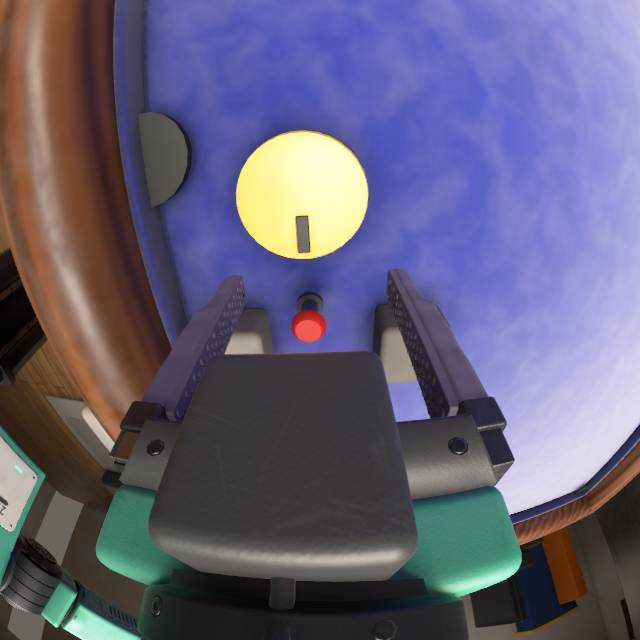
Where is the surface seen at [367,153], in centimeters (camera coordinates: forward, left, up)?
(22.8, -4.1, 14.3)

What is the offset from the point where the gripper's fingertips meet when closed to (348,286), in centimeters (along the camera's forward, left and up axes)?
(13.1, -3.1, 1.4)

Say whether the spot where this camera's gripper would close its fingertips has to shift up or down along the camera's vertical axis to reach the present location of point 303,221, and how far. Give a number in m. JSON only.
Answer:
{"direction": "up", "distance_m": 0.053}

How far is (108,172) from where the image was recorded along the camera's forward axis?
0.572ft

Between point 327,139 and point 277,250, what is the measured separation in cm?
9.5

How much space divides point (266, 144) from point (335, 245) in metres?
0.095

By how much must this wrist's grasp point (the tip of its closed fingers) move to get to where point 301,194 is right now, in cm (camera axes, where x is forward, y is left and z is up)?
(3.9, 1.1, 7.2)

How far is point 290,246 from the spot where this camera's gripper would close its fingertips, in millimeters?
75

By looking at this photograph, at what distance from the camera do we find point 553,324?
12.70 inches

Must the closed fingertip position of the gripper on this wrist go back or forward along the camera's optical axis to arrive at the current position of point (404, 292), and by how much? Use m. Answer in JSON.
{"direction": "back", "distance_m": 0.030}

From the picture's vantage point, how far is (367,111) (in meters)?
0.208

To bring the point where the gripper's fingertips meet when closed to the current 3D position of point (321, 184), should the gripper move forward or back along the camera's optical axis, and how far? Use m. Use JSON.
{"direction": "forward", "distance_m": 0.035}

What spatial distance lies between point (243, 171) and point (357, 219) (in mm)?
94

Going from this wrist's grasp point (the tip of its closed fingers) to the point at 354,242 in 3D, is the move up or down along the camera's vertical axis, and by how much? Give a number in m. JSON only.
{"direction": "up", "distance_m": 0.053}

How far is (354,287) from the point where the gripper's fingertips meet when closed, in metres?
0.137

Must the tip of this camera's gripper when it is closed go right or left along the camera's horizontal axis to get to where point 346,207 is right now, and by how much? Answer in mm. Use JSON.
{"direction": "right", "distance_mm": 22}

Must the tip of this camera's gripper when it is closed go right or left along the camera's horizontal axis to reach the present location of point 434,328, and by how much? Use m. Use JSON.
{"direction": "right", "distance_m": 0.047}

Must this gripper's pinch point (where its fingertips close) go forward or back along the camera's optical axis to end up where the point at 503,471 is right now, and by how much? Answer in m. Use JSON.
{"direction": "back", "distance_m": 0.106}

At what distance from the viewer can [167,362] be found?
0.326 ft

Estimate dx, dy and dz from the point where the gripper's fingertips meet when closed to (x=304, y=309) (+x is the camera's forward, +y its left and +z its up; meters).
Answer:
(0.097, 0.011, -0.011)
